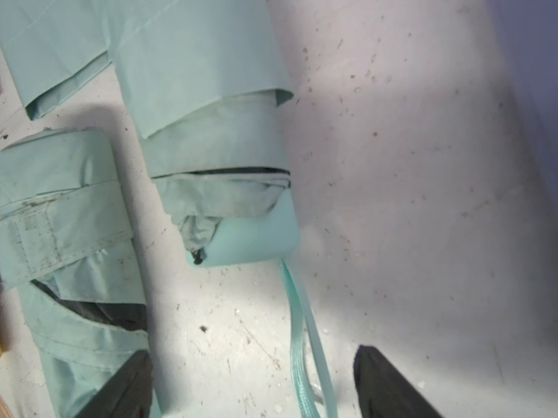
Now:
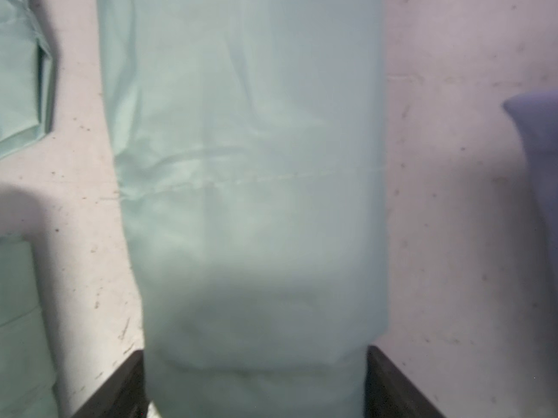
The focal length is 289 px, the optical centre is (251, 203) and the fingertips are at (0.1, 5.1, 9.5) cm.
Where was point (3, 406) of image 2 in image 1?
[102, 236]
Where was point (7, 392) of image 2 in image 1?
[103, 227]
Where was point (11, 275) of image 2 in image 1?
[99, 151]
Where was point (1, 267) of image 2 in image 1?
[93, 144]
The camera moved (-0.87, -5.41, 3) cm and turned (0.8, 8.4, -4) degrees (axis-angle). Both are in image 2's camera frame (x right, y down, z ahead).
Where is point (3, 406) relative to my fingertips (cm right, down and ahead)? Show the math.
Same point in image 1: (102, 236)
Lens distortion: small
Corrected for the turn = (102, 236) rotated by (-0.8, -8.4, 4) degrees = (41, 230)
Parallax in y = 230 - 406 = -176 px
Pixels from centre = 230 - 203 = 27 px
Depth = (focal length * move down - pixels from centre * move ahead) / parallax = (289 * (-5.41) - 27 * 3) / (-176) = (-1563.49 - 81) / (-176) = -1644.49 / (-176) = 9.3 cm
Right of the camera ≈ -8.1 cm
Down from the camera ≈ 6.1 cm
Offset = (right, down, depth) - fingertips = (-8.1, 6.1, 9.3) - (0.1, 5.1, 9.5) = (-8.2, 1.0, -0.2) cm
Between the fingers? no
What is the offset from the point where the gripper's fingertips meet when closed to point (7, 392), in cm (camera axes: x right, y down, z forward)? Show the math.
Same point in image 1: (103, 227)
Lens distortion: small
Corrected for the turn = (103, 227) rotated by (-0.8, -8.4, 4) degrees = (43, 221)
Parallax in y = 221 - 392 = -171 px
Pixels from centre = 221 - 203 = 18 px
Depth = (focal length * move down - pixels from centre * move ahead) / parallax = (289 * (-5.41) - 18 * 3) / (-171) = (-1563.49 - 54) / (-171) = -1617.49 / (-171) = 9.5 cm
Right of the camera ≈ -8.1 cm
Down from the camera ≈ 5.8 cm
Offset = (right, down, depth) - fingertips = (-8.1, 5.8, 9.5) - (0.1, 5.1, 9.5) = (-8.2, 0.7, 0.0) cm
Between the fingers? no
